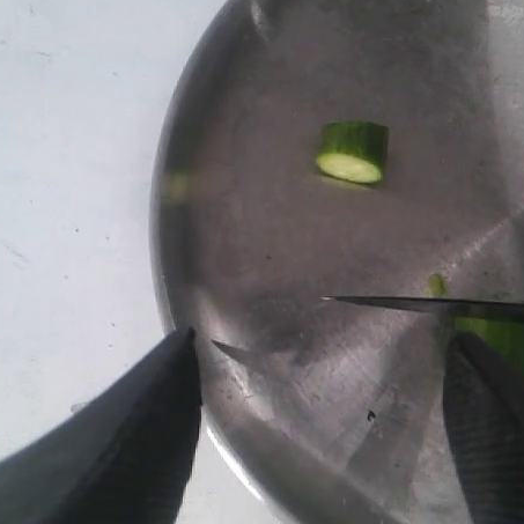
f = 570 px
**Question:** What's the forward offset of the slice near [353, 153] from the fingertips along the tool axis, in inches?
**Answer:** Approximately 2.6 inches.

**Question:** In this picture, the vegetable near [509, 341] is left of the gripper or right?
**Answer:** Right.

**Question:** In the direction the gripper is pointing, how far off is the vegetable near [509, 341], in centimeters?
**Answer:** Approximately 4.6 centimeters.

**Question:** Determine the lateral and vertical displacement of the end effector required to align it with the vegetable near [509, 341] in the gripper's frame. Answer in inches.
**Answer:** Right: 2.2 inches / down: 0.9 inches.

